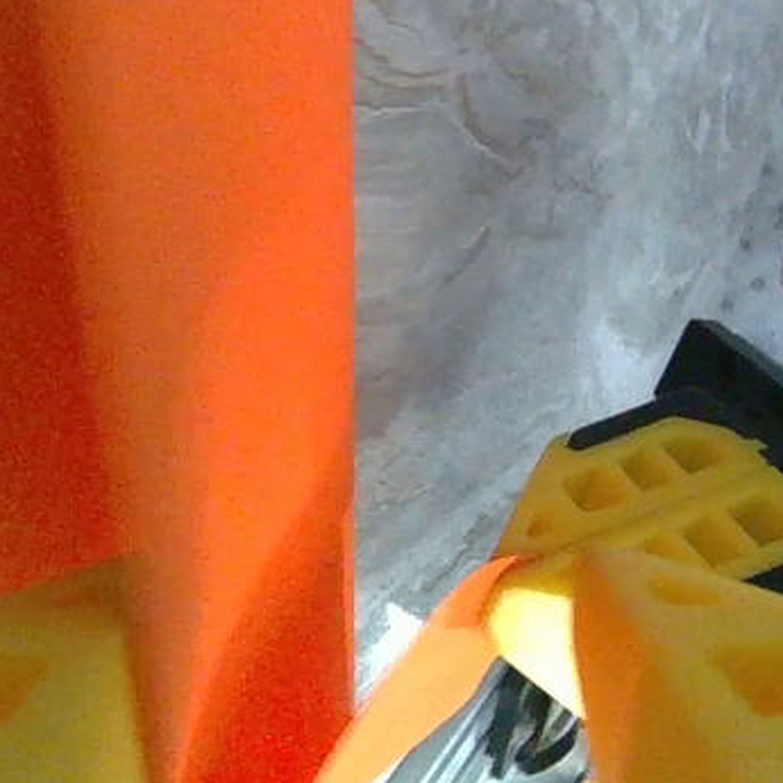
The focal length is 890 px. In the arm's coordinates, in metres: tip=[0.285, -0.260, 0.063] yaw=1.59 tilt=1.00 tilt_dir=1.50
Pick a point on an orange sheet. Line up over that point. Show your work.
Orange sheet: at (32, 194)
Spot straight below the gripper: (51, 427)
Error right in the picture ≈ -0.002 m
Error up in the picture ≈ 0.038 m
Picture right, in the arm's axes = (cos(yaw), sin(yaw)) = (cos(1.59), sin(1.59)) = (-0.019, 1.000)
Picture up, in the arm's axes = (-sin(yaw), cos(yaw)) = (-1.000, -0.019)
Move = error right × picture right + error up × picture up = -0.002 × (-0.019, 1.000) + 0.038 × (-1.000, -0.019) = (-0.038, -0.003) m
Target = tip + move = (0.285, -0.260) + (-0.038, -0.003) = (0.247, -0.263) m
Length of the move = √((-0.038)² + (-0.003)²) = 0.038 m
Lined up to begin with (within 0.02 m)? 0.038 ≥ 0.02, so no
